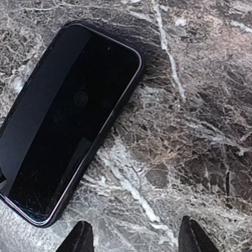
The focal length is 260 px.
lateral delta fingertips to the phone @ (63, 118)
In cm, please.
left 5.2
